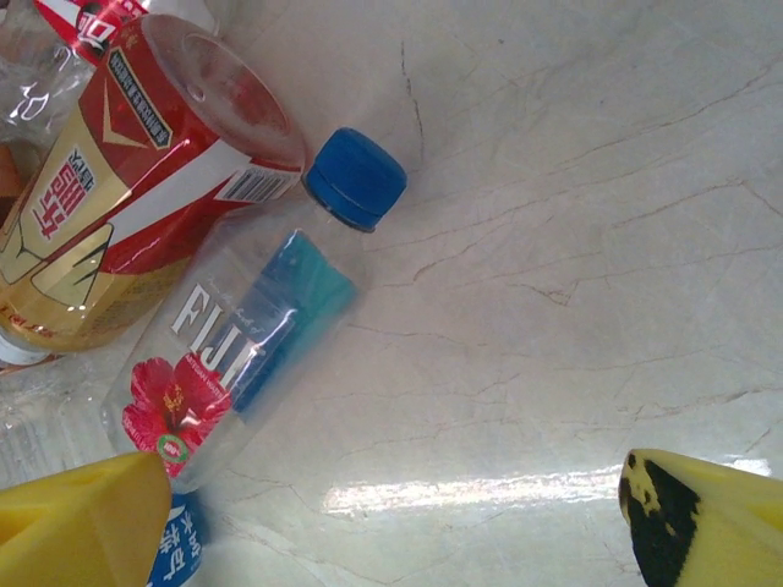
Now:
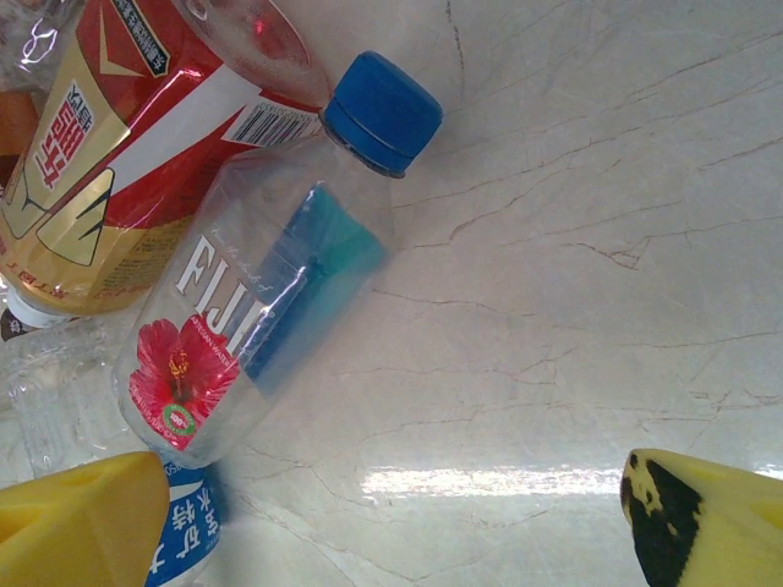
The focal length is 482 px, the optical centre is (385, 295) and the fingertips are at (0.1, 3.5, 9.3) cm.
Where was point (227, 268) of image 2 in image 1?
[221, 312]
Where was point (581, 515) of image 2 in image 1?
[531, 514]
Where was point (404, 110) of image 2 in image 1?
[375, 179]
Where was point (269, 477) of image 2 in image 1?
[250, 498]
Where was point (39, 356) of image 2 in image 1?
[27, 393]
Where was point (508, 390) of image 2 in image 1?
[466, 409]
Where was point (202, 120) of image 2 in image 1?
[198, 184]
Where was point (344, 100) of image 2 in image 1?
[324, 170]
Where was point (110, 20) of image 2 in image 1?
[115, 97]
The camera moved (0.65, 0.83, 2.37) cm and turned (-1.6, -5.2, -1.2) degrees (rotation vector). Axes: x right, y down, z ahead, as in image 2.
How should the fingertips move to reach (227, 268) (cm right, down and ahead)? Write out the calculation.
Same point in image 1: (221, 312)
Lens distortion: small
Without the rotation = (221, 312) rotated by (1.6, 5.2, 1.2) degrees = (268, 295)
Parallax in x = 268 - 227 = 41 px
Pixels from centre = 268 - 385 = -117 px
Depth = (focal length × move right - pixels from centre × move ahead) / parallax = (482 × 0.65 - (-117) × 2.37) / 41 = (313.3 - (-277.29)) / 41 = 590.59 / 41 = 14.4 cm
Right of the camera = (x - centre x) × depth / focal length = (227 - 385) × 14.4 / 482 = -4.7 cm
Down from the camera = (y - centre y) × depth / focal length = (268 - 295) × 14.4 / 482 = -0.8 cm
From the fingertips = (right, down, depth) - fingertips = (-4.7, -0.8, 14.4) - (0.1, 3.5, 9.3) = (-4.8, -4.3, 5.1) cm
Between the fingers? no
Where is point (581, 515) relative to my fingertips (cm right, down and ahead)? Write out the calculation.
Same point in image 1: (531, 514)
Lens distortion: small
Without the rotation = (531, 514) rotated by (1.6, 5.2, 1.2) degrees = (573, 508)
Parallax in x = 573 - 581 = -8 px, too small to triangulate
Depth ≈ 15.7 cm
Right of the camera ≈ 6.5 cm
Down from the camera ≈ 7.3 cm
From the fingertips = (right, down, depth) - fingertips = (6.5, 7.3, 15.7) - (0.1, 3.5, 9.3) = (6.4, 3.8, 6.4) cm
Between the fingers? no
